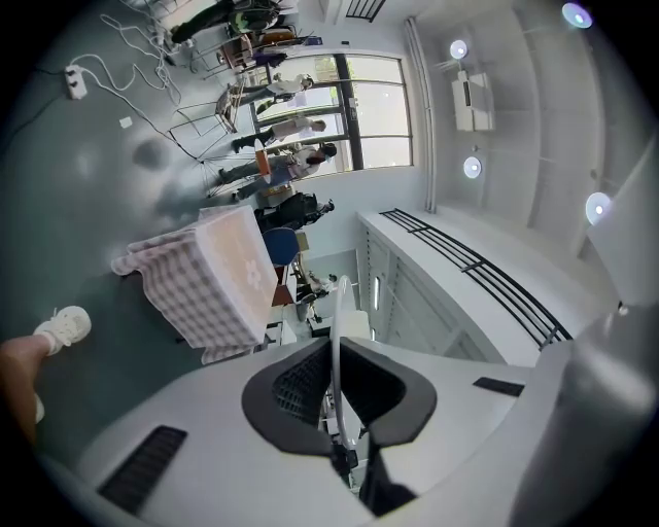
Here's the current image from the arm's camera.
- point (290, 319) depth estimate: 417 centimetres
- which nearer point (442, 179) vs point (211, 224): Point (211, 224)
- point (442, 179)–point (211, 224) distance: 550 centimetres
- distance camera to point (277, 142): 335 centimetres
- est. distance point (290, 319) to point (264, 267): 363 centimetres
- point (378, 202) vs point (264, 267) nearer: Point (264, 267)
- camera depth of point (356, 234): 466 centimetres
